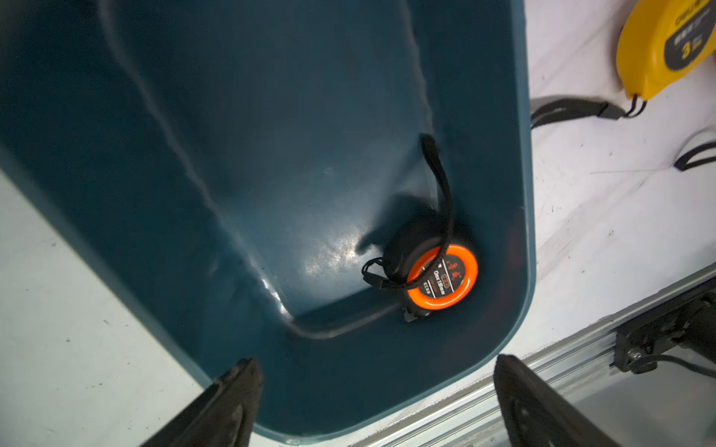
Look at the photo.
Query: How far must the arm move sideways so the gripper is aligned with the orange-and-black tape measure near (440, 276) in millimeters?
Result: Right by 45 millimetres
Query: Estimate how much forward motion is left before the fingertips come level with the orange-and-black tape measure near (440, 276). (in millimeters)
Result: 60 millimetres
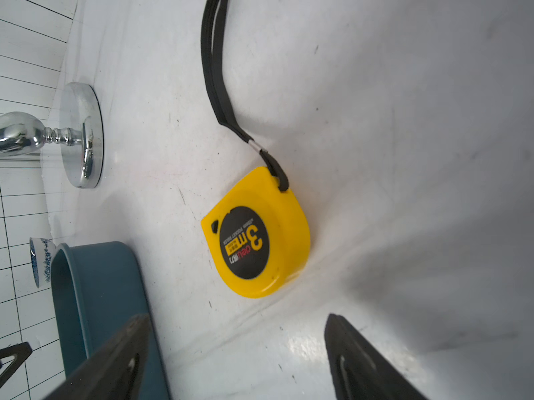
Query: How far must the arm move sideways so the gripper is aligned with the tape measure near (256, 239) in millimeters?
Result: Right by 8 millimetres
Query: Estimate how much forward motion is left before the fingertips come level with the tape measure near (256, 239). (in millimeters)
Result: 27 millimetres
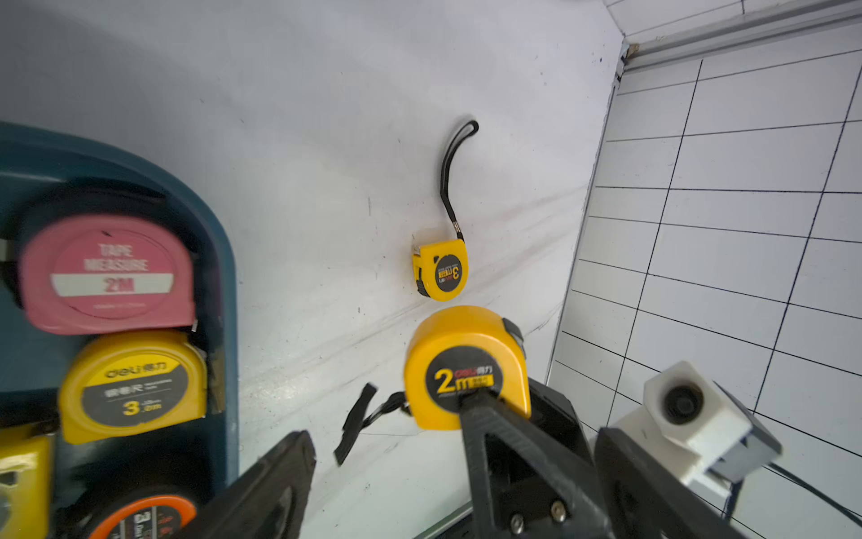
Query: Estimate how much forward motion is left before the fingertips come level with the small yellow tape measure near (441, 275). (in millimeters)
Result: 195 millimetres
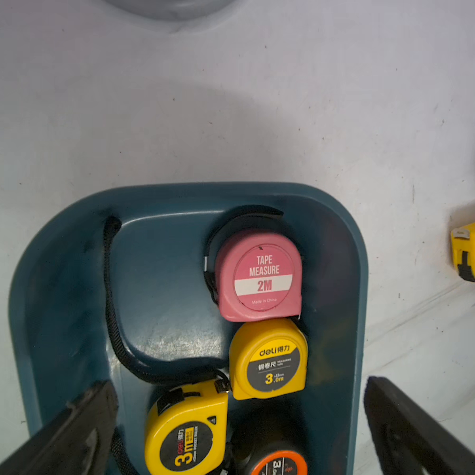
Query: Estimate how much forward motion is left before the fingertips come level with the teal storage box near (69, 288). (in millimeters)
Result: 48 millimetres
